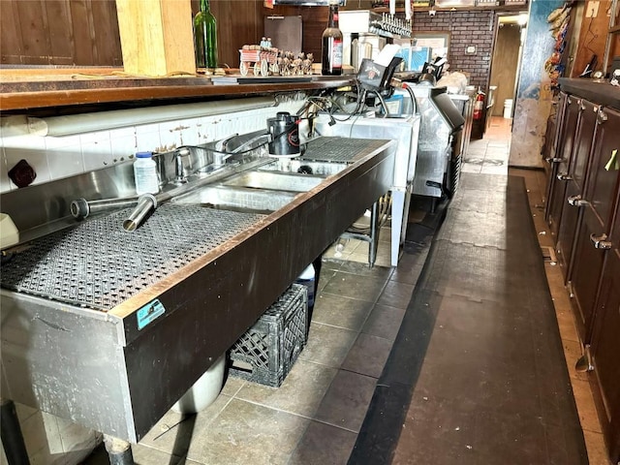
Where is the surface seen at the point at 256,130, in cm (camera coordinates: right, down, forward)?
(-30, -58, 264)

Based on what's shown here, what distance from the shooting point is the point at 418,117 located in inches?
137

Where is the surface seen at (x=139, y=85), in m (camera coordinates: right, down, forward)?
(-0.52, -0.44, 1.40)

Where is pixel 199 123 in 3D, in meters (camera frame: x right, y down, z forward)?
(-0.51, -0.50, 2.13)

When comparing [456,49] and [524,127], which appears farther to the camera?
[456,49]

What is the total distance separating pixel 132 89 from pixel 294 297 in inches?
46.5

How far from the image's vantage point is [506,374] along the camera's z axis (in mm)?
2238

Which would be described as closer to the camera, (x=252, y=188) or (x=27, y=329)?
(x=27, y=329)

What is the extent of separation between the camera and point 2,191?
1.27 metres

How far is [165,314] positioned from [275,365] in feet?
3.74

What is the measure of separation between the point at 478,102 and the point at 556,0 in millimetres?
2878

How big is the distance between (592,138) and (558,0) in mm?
4646

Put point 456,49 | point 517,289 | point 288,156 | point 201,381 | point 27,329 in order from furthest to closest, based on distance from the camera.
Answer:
point 456,49 → point 517,289 → point 288,156 → point 201,381 → point 27,329

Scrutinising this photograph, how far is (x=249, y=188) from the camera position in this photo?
2016 millimetres

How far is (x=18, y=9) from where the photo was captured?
8.43ft

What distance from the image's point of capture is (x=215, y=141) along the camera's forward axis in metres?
2.28

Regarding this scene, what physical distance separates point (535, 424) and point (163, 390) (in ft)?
5.16

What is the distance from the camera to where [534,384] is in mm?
2168

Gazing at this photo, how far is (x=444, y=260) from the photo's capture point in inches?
142

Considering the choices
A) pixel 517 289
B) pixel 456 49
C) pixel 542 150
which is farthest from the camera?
pixel 456 49

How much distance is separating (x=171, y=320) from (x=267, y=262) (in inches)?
20.5

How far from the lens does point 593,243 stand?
218 cm

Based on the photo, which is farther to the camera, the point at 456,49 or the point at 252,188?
the point at 456,49
